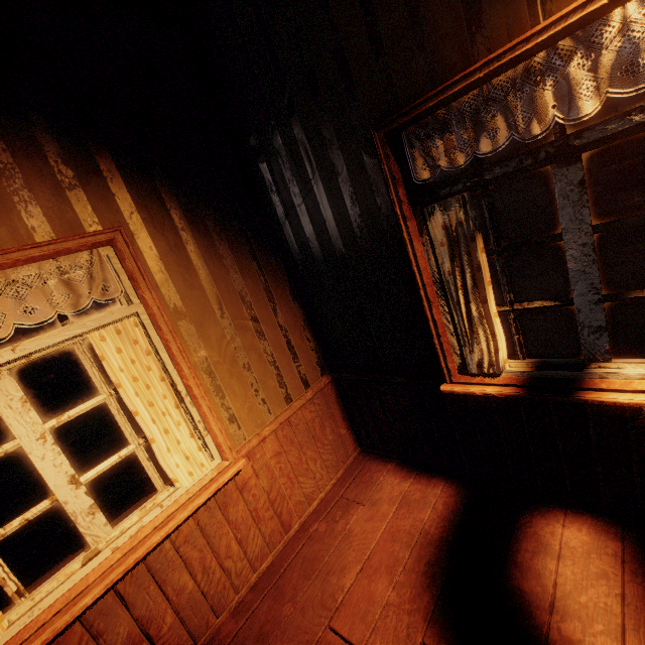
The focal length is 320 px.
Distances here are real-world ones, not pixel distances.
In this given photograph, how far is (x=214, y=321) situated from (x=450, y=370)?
1.62 m

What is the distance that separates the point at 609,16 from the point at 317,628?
307 cm

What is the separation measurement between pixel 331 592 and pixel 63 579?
1.44 metres

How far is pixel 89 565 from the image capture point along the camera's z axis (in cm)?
160

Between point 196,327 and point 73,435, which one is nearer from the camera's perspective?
point 196,327

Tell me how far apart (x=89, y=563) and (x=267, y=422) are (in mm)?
1217

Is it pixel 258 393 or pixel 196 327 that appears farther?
pixel 258 393

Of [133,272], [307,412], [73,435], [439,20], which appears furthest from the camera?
[73,435]

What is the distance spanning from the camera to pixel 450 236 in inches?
69.9

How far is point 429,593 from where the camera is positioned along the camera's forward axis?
1805 millimetres

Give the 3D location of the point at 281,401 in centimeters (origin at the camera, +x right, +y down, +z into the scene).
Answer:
(-33, 63, 258)

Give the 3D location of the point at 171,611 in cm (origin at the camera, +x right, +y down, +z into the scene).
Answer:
(-87, 166, 186)

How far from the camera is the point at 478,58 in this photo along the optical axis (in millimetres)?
1432

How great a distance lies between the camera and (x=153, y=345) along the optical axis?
1.92 metres

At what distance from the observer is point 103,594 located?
5.39 ft

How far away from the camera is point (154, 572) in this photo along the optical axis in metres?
1.81

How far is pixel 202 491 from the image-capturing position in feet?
6.51

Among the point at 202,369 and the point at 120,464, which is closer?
the point at 202,369

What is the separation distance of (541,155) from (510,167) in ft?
0.40

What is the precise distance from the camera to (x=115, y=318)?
1772 millimetres

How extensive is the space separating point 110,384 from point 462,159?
1831cm

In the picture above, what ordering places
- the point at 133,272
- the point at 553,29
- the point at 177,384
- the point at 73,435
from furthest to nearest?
the point at 73,435, the point at 177,384, the point at 133,272, the point at 553,29

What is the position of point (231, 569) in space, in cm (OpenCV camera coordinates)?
(-60, 163, 213)
